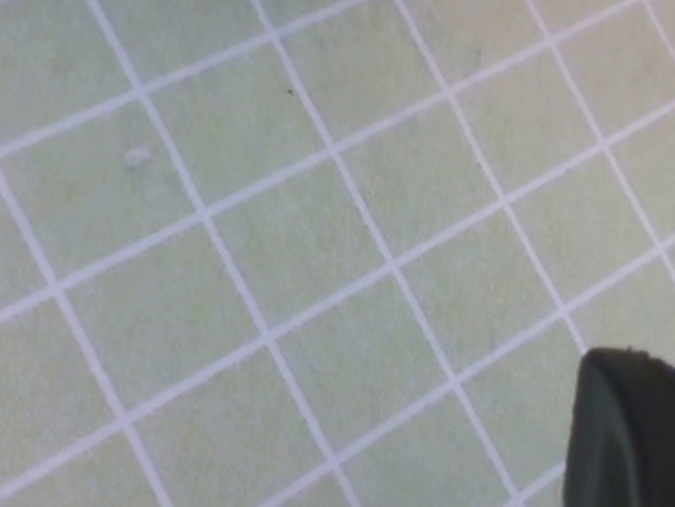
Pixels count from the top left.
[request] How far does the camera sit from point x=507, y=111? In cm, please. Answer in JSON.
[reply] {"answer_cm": 36.0}
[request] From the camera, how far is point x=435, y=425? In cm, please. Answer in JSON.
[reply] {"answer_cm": 32.6}
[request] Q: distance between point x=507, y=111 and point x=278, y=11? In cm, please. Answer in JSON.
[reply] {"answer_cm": 8.4}
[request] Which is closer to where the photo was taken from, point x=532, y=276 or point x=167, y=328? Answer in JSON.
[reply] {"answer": "point x=167, y=328"}
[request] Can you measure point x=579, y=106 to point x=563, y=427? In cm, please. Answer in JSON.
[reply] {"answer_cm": 10.8}
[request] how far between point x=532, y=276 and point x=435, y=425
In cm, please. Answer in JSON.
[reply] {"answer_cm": 6.0}
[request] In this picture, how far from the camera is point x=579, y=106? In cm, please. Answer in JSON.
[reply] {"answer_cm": 37.3}
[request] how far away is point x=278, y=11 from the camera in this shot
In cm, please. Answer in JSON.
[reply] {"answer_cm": 33.0}
